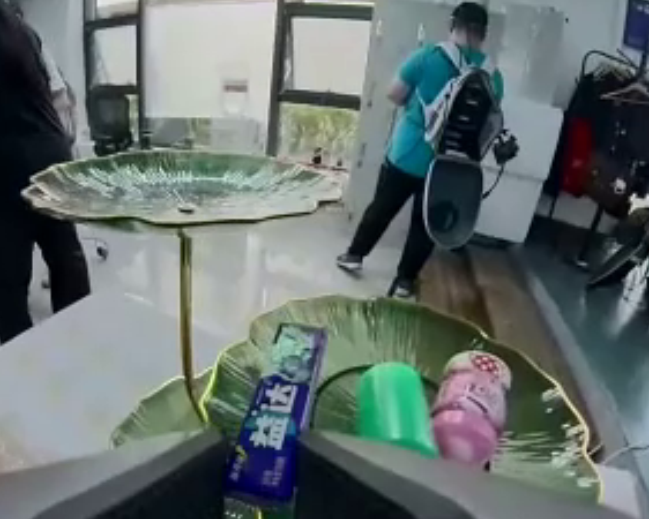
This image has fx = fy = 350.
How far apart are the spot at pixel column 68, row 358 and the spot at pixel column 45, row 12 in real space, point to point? It's about 5.276 metres.
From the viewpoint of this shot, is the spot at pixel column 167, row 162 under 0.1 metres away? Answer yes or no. no
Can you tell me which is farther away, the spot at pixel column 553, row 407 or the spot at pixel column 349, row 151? The spot at pixel column 349, row 151 sits farther back.
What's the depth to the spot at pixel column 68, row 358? It's roughly 0.359 metres from the lens.
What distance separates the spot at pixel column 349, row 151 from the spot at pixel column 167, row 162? I'd say 3.291 metres.
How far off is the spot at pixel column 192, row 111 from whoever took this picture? It's 3.507 metres away.
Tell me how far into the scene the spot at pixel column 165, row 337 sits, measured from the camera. The spot at pixel column 165, row 337 sits about 0.436 metres away.
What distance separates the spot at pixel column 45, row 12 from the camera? 3.015 metres or so.
